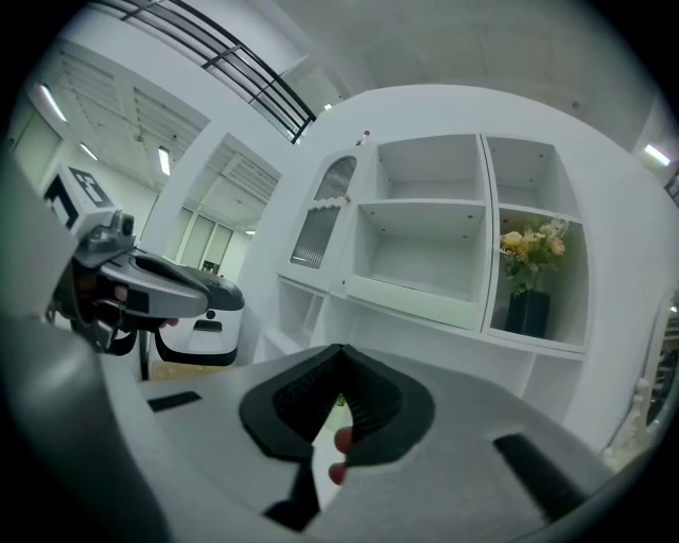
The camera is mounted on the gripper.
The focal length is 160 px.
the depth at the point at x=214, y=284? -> 30.6 in.
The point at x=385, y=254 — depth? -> 26.9 in.
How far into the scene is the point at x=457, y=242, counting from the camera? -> 20.5 in.
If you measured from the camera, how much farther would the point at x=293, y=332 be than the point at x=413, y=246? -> 4.2 in.
